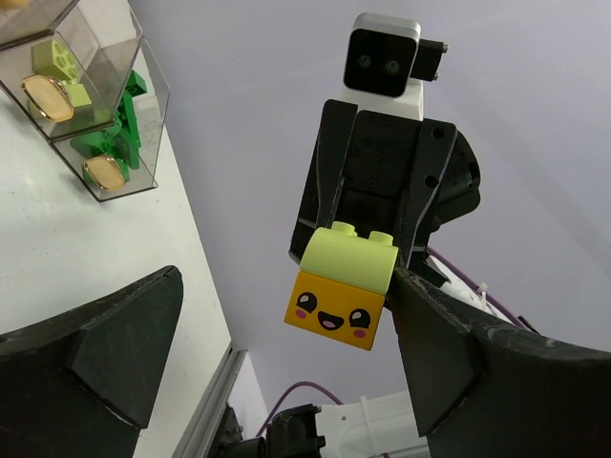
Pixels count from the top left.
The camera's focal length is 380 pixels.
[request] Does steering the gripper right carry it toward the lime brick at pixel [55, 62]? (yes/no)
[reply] no
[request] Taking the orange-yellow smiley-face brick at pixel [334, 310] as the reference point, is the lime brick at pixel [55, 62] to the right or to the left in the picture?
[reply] left
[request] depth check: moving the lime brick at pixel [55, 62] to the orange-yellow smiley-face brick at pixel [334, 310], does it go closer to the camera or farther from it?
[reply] closer
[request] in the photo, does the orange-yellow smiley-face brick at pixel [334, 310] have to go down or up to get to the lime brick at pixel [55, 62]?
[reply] up
